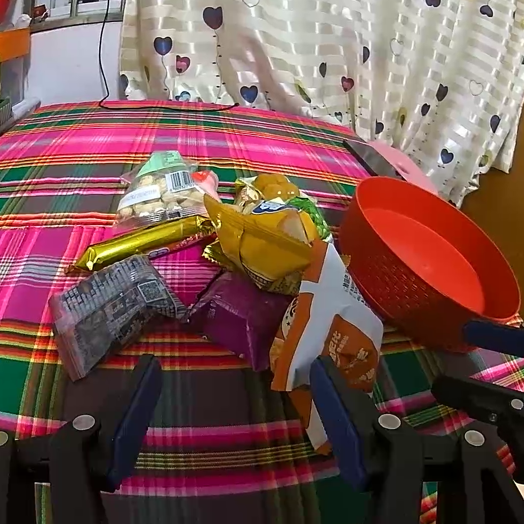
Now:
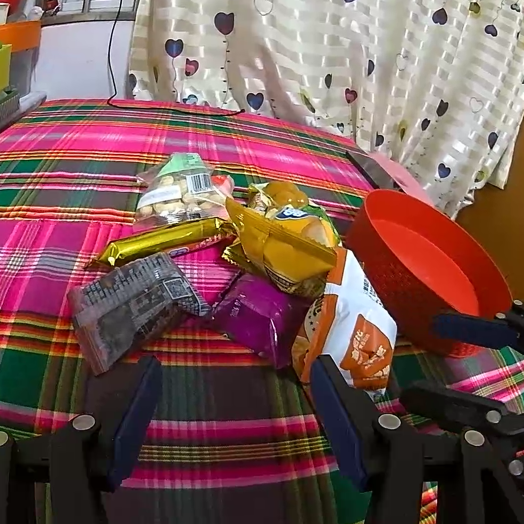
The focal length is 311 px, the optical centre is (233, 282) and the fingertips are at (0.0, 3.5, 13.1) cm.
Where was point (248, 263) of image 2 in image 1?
[228, 260]
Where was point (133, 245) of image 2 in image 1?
[112, 248]
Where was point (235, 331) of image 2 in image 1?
[213, 333]
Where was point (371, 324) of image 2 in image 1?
[350, 325]
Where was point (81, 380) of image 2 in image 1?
[59, 386]
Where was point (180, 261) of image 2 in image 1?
[161, 262]
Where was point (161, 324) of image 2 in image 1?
[136, 328]
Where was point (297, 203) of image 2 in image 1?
[286, 195]
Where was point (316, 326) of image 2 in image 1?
[291, 328]
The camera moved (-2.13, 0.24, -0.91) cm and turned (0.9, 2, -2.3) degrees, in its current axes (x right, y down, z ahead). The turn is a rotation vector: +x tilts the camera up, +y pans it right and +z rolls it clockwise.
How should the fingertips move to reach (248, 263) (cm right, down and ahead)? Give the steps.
Match in image 1: (228, 260)
Lens distortion: small
Without the rotation = (228, 260) rotated by (-0.9, -2, 2.3) degrees = (218, 264)
Parallax in x = 218 − 248 = -30 px
Pixels from centre = 218 − 233 = -15 px
Depth = (focal length × move right − pixels from centre × move ahead) / parallax = (311 × (-2.13) − (-15) × (-0.91)) / (-30) = (-662.43 − 13.65) / (-30) = -676.08 / (-30) = 22.5 cm
Right of the camera = (x − centre x) × depth / focal length = (248 − 233) × 22.5 / 311 = 1.1 cm
Down from the camera = (y − centre y) × depth / focal length = (263 − 282) × 22.5 / 311 = -1.4 cm
From the fingertips = (right, down, depth) − fingertips = (1.1, -1.4, 22.5) − (0.0, 3.5, 13.1) = (1.1, -4.9, 9.4) cm
Between the fingers? no
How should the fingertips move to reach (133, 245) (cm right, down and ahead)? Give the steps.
Match in image 1: (112, 248)
Lens distortion: too large to triangulate
Depth ≈ 21.8 cm
Right of the camera ≈ -7.3 cm
Down from the camera ≈ -2.7 cm
From the fingertips = (right, down, depth) − fingertips = (-7.3, -2.7, 21.8) − (0.0, 3.5, 13.1) = (-7.3, -6.2, 8.7) cm
Between the fingers? no
